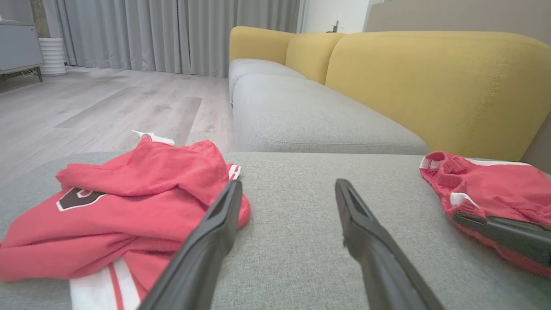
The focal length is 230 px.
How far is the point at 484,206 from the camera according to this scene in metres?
0.23

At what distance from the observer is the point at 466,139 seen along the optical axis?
0.65 m

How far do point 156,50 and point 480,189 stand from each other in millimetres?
3815

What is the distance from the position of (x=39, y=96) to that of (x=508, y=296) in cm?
270.2

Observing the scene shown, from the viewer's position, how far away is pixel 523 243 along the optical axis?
17.3 cm

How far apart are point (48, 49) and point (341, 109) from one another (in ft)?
10.12

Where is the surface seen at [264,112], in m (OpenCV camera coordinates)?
(-0.031, -0.131, 0.745)

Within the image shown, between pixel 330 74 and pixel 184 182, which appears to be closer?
pixel 184 182

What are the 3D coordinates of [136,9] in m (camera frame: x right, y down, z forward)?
(-1.736, -1.824, 3.061)

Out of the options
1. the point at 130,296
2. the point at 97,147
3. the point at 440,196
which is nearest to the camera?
the point at 130,296

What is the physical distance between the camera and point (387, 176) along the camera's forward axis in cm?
35.7

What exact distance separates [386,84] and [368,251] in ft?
3.55

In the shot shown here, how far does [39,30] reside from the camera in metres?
2.38

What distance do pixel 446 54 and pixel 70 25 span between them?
4031mm

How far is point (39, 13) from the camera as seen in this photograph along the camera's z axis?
2330 millimetres

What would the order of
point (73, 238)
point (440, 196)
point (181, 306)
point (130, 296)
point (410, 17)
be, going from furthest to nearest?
point (410, 17), point (440, 196), point (73, 238), point (130, 296), point (181, 306)

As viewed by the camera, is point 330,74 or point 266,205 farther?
point 330,74

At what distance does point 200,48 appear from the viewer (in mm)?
3371

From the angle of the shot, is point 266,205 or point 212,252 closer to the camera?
point 212,252

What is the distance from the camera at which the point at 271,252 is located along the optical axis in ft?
0.67

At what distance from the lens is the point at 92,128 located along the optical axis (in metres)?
1.38

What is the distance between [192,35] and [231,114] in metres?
2.04

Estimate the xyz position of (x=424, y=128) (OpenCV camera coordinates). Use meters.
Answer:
(0.515, -0.092, 0.780)
